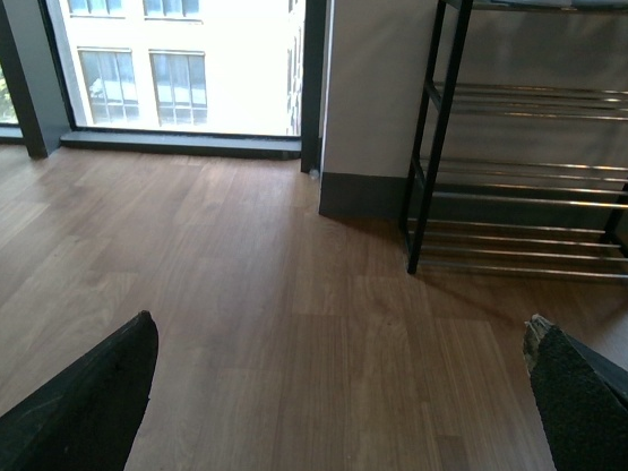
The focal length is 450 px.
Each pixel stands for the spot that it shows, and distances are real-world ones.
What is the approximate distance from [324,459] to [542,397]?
21.99 inches

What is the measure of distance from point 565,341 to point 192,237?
98.5 cm

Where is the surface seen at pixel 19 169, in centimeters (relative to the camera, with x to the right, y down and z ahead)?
(-88.6, -19.9, 130.9)

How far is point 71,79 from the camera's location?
1.467 meters

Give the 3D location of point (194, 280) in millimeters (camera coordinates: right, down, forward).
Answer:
(-238, 88, 885)

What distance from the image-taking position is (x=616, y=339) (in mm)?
780

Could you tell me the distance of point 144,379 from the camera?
9.2cm

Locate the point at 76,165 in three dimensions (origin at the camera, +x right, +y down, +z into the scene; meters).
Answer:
(-0.721, -0.211, 1.330)

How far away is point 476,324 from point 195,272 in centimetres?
54.3

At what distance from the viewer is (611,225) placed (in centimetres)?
107.7

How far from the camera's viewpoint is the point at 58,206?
1122 mm

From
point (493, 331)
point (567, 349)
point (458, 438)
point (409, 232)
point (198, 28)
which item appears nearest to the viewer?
point (567, 349)

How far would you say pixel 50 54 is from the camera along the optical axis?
1381 mm

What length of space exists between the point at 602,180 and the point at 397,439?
80.0 centimetres

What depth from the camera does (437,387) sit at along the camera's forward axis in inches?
27.07

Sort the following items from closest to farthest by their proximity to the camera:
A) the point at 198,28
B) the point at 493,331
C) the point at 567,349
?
1. the point at 567,349
2. the point at 493,331
3. the point at 198,28

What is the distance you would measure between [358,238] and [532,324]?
36.68 inches

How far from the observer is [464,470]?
585 millimetres

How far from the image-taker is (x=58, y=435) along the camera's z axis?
0.209ft

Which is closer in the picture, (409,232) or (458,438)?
(458,438)

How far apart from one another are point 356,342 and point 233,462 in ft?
0.900

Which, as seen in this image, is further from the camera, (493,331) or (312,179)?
(312,179)

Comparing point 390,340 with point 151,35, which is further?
point 151,35
